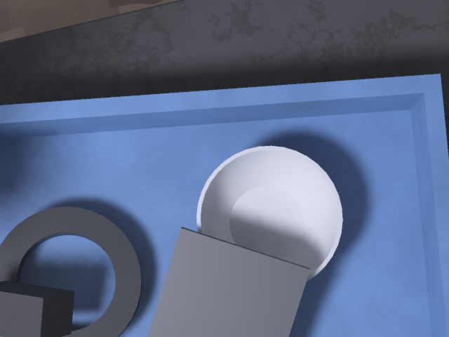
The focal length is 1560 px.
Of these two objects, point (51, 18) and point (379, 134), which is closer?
point (379, 134)

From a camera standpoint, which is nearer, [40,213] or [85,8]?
[40,213]

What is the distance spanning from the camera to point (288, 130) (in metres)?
1.239

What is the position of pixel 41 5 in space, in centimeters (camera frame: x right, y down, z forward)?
(-24.8, -22.0, 210.7)

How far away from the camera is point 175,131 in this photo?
123.6 cm

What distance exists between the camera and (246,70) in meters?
1.248

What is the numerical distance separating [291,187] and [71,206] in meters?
0.173

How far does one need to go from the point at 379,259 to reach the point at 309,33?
18.9 cm

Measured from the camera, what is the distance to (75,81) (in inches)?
48.94

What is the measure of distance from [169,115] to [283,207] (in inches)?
4.74

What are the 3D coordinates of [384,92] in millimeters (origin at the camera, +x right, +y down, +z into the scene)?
(120, -57, 1172)

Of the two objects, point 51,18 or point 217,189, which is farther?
point 51,18

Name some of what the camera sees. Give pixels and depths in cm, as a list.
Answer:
- bowl (273, 206): 122.6 cm

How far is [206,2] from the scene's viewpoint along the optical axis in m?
1.254

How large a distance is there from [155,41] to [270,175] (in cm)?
14.4

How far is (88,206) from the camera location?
122.7 centimetres

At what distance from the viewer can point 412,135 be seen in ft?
4.071

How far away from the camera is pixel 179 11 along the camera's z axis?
125.3cm
